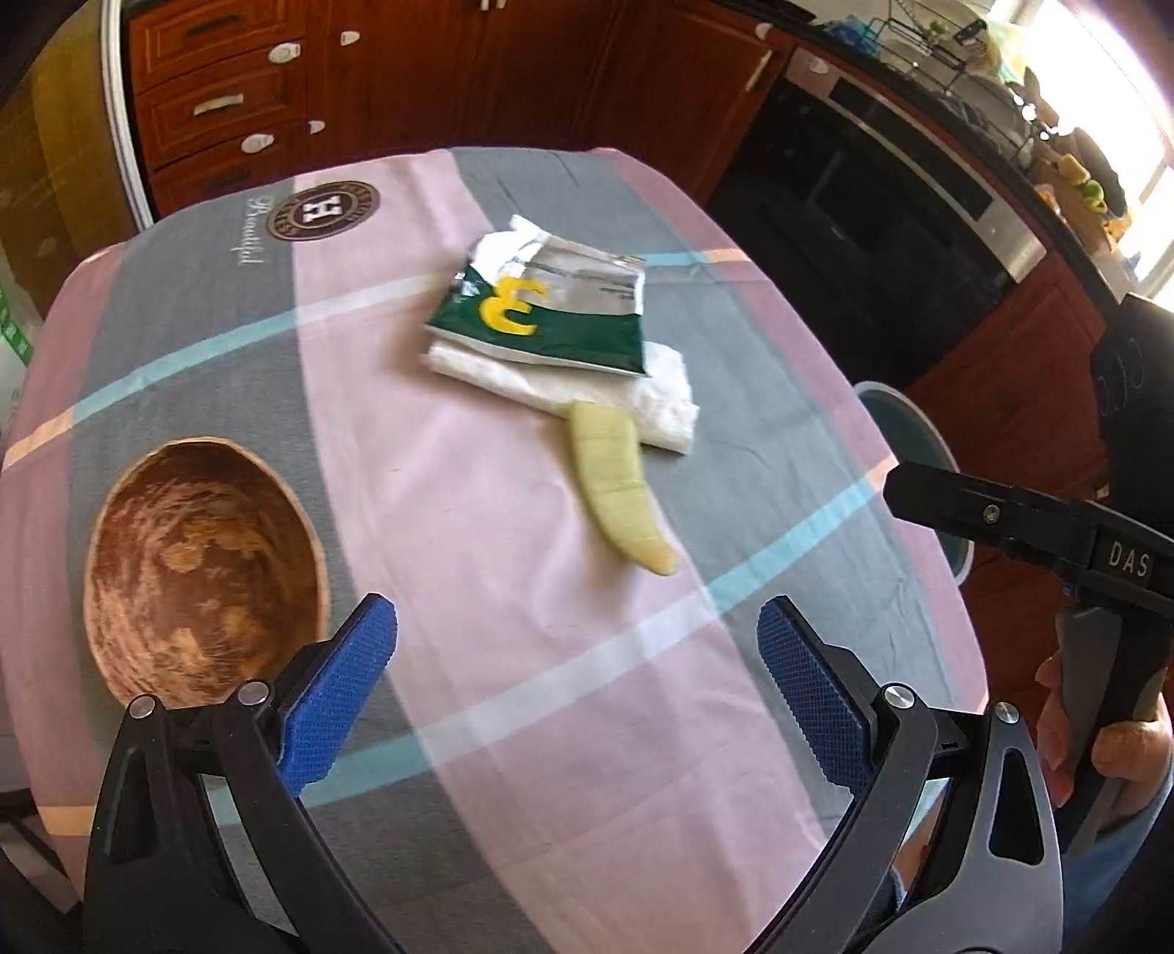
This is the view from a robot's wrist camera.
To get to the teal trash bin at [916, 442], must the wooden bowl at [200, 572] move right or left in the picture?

right

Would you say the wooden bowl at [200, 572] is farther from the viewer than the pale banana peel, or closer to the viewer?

closer

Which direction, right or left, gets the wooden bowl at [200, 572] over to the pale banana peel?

right

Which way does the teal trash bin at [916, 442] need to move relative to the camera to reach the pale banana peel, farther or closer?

closer

